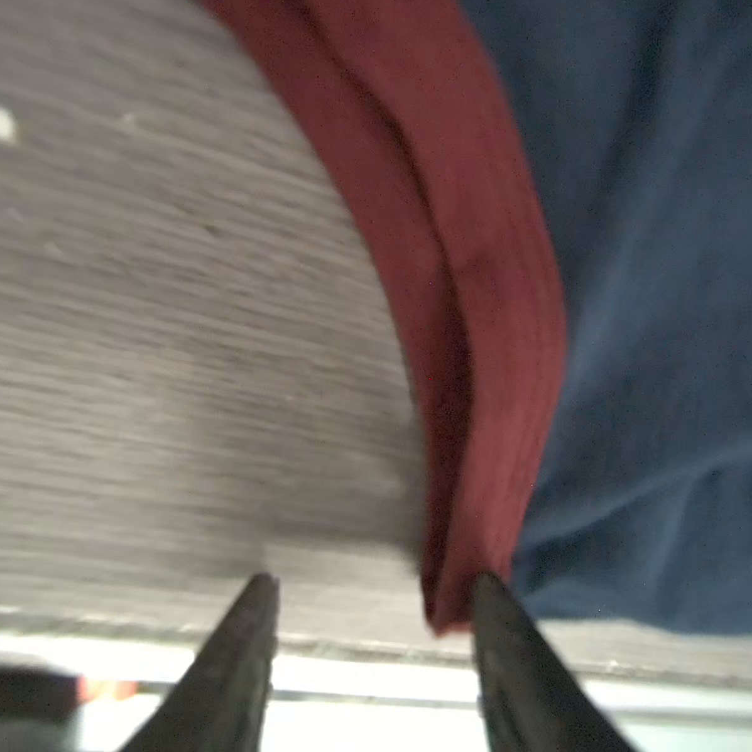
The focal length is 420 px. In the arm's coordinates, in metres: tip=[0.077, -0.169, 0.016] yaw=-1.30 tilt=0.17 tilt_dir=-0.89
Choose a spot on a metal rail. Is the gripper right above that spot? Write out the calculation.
Metal rail: pixel (340, 664)
Going straight down, the gripper lands at: (355, 558)
Offset right in the picture: about -0.005 m
Offset up in the picture: about -0.037 m
Picture right, in the arm's axes = (cos(yaw), sin(yaw)) = (cos(-1.30), sin(-1.30)) = (0.267, -0.964)
Picture up, in the arm's axes = (-sin(yaw), cos(yaw)) = (0.964, 0.267)
Move = offset right * picture right + offset up * picture up = -0.005 * (0.267, -0.964) + (-0.037) * (0.964, 0.267) = (-0.037, -0.005) m
Target = tip + move = (0.077, -0.169) + (-0.037, -0.005) = (0.040, -0.174) m
Distance to move = sqrt((-0.037)^2 + (-0.005)^2) = 0.037 m
Lined up (within 0.02 m)? 0.037 >= 0.02, so no
